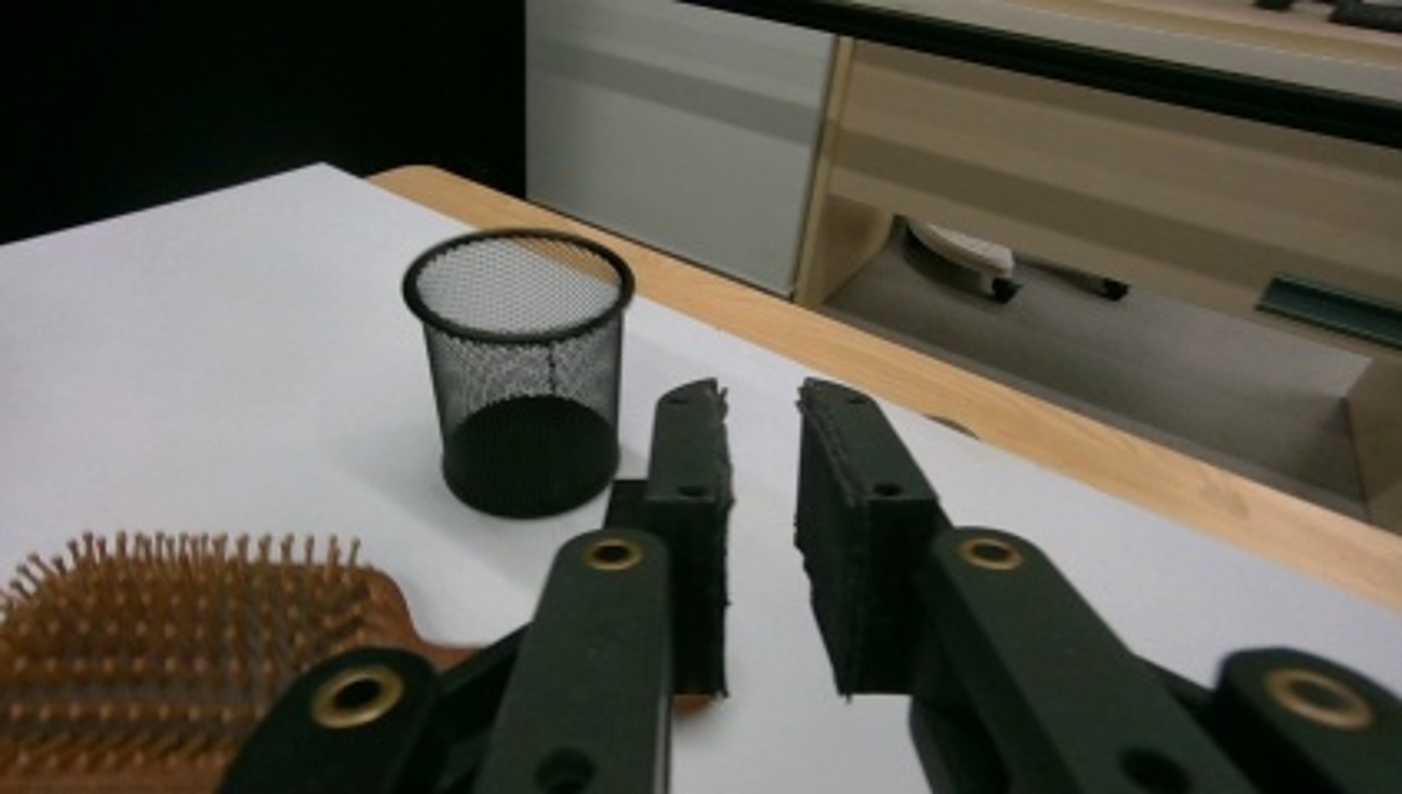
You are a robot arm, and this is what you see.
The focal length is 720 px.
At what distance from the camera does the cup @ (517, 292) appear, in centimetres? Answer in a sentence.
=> From where the picture was taken, the cup @ (517, 292) is about 32.4 cm away.
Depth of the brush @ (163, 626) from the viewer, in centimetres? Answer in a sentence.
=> The estimated depth of the brush @ (163, 626) from the camera is 22.7 cm.
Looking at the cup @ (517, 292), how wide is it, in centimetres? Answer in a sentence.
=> The breadth of the cup @ (517, 292) is about 7.4 cm.
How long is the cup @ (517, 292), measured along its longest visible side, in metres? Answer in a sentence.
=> End to end, the cup @ (517, 292) spans about 0.127 m.
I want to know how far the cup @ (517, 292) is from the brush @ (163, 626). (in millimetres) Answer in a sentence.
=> A straight line from the cup @ (517, 292) to the brush @ (163, 626) would be 178 mm long.
